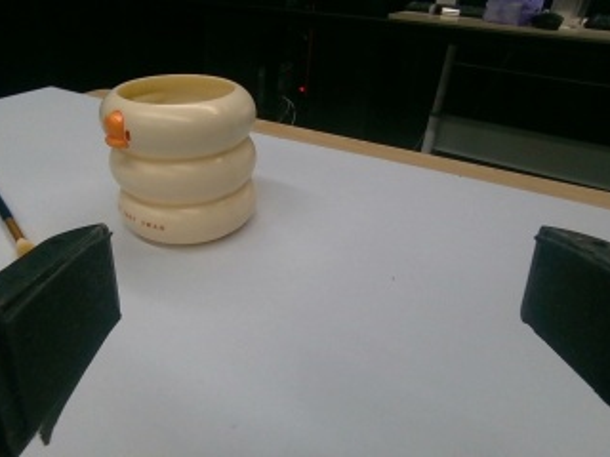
In this photo, does pixel <187, 120> lie less than 40 cm from the point the shot was taken from?

Yes.

How much larger is the depth of pixel <561, 151> than that of pixel <481, 202>? Measure in centimeters. Leave out the unit.

111.8

Tell me which of pixel <18, 153> and pixel <271, 368> sits nearer to the lens.

pixel <271, 368>

Report the depth value at pixel <309, 200>. Measure in centimeters. Leave out the unit.

35.3

